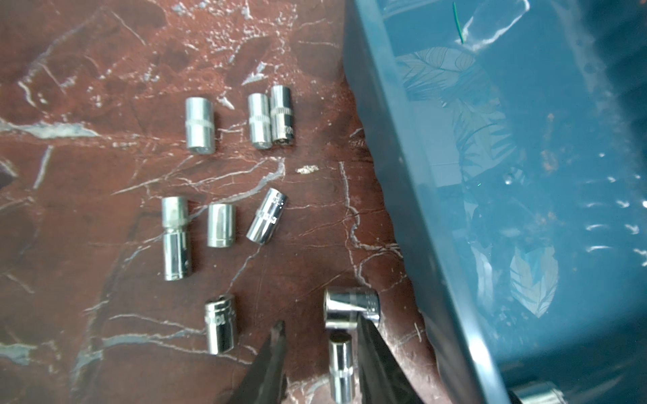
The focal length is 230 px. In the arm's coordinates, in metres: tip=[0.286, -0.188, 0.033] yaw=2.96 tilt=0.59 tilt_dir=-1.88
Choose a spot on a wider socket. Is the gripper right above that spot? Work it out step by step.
Wider socket: at (350, 307)
Spot straight below the gripper: (320, 313)
Offset right in the picture ≈ 0.015 m
Offset up in the picture ≈ 0.004 m
Picture right, in the arm's axes = (cos(yaw), sin(yaw)) = (cos(2.96), sin(2.96)) = (-0.984, 0.181)
Picture up, in the arm's axes = (-sin(yaw), cos(yaw)) = (-0.181, -0.984)
Move = offset right × picture right + offset up × picture up = 0.015 × (-0.984, 0.181) + 0.004 × (-0.181, -0.984) = (-0.015, -0.001) m
Target = tip + move = (0.286, -0.188) + (-0.015, -0.001) = (0.271, -0.189) m
Distance to move = √((-0.015)² + (-0.001)²) = 0.015 m
Lined up (within 0.02 m)? 0.015 < 0.02, so yes
